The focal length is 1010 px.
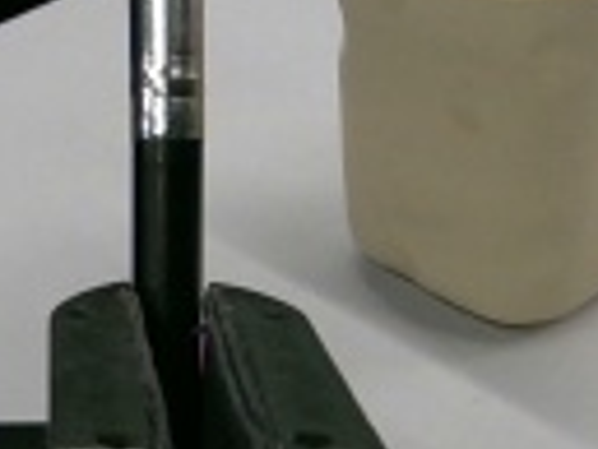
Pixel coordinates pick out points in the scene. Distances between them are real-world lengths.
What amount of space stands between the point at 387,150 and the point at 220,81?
184 millimetres

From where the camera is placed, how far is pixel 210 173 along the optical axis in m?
0.41

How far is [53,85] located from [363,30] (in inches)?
9.43

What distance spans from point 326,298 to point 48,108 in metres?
0.20

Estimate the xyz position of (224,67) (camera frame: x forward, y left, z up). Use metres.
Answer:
(0.485, 0.036, 0.074)

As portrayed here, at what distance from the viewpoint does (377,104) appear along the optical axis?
11.77 inches

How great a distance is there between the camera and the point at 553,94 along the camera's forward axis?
0.26m

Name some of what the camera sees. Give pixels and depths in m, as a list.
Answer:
- brush handle [169,219]: 0.086 m
- cup [540,81]: 0.261 m

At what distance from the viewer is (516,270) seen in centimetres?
29.5

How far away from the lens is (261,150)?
0.41 m

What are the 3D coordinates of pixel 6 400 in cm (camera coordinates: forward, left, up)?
(29.9, 9.0, -5.4)

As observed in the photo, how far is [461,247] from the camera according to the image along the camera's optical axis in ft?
0.99

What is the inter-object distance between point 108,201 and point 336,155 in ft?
0.30

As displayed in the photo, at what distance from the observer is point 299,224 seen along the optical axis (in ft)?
1.21

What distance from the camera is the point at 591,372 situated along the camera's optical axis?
0.30 meters
